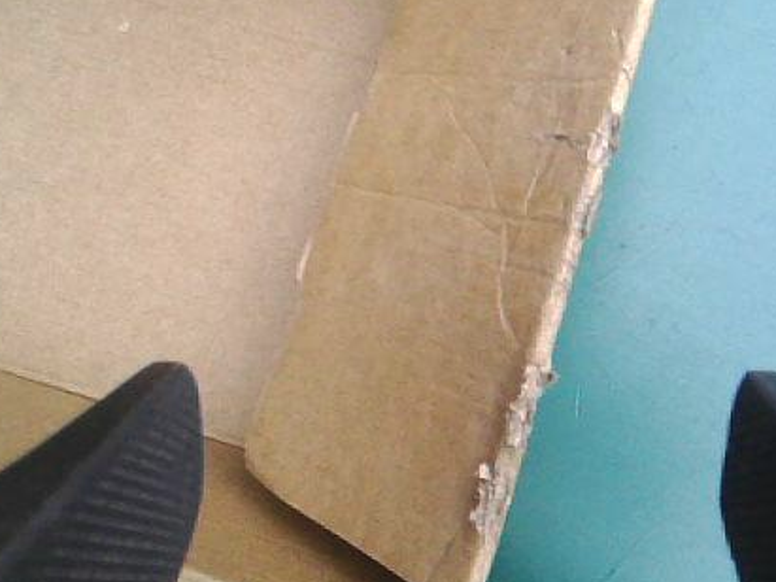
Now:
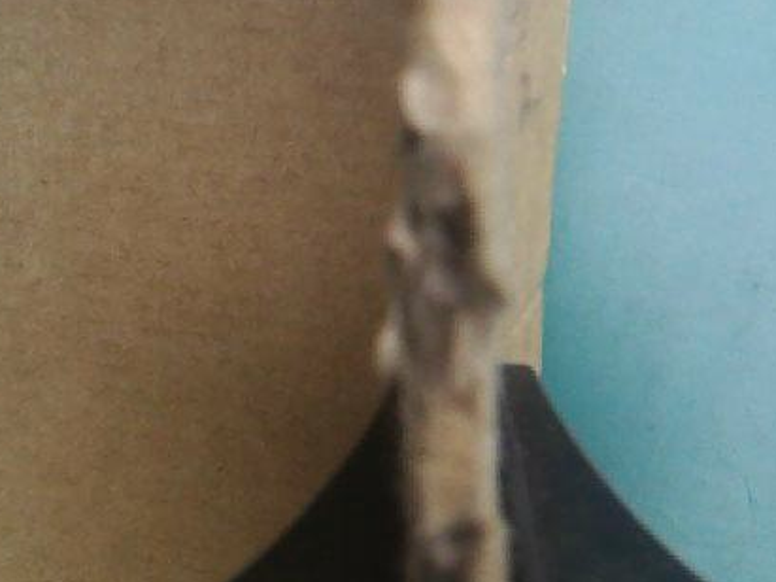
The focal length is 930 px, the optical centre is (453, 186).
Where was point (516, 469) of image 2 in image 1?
on the gripper
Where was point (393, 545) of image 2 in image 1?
on the gripper
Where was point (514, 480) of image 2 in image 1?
on the gripper
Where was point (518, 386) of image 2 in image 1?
on the gripper
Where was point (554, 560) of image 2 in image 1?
on the gripper
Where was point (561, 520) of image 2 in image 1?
on the gripper
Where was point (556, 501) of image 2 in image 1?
on the gripper
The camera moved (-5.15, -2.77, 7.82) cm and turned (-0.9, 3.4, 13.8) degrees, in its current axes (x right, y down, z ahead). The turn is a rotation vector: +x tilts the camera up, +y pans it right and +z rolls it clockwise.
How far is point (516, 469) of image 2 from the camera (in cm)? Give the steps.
In image 1: it moves with the camera, so can't triangulate
Depth by eye: about 9.2 cm
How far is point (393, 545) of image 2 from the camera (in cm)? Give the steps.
In image 1: it moves with the camera, so can't triangulate
Depth by eye: about 7.9 cm
